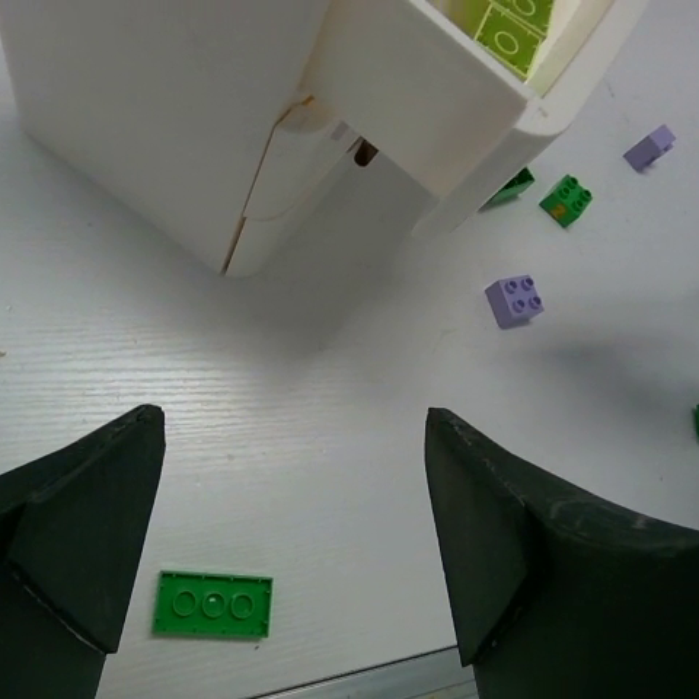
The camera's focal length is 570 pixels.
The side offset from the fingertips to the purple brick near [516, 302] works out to 6 in right.
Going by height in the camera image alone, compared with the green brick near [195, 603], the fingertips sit higher.
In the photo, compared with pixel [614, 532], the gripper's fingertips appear higher.
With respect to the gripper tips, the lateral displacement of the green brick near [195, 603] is 2 in left.
